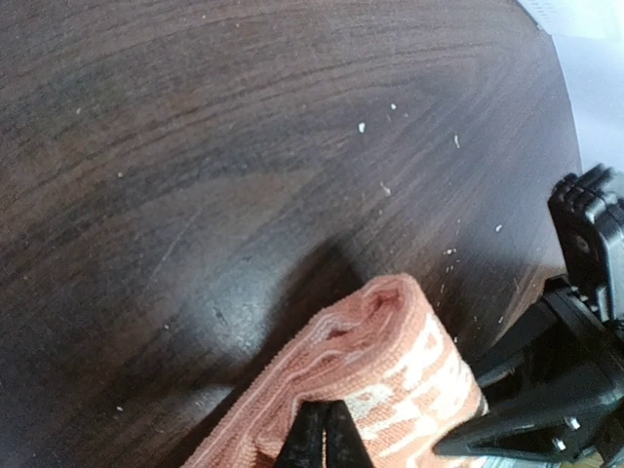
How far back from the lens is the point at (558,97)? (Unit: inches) 11.9
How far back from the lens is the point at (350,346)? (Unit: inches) 3.5
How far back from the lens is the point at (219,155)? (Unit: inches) 3.3
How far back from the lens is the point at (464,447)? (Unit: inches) 4.3
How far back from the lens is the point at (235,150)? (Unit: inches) 3.4
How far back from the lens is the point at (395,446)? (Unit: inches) 3.9
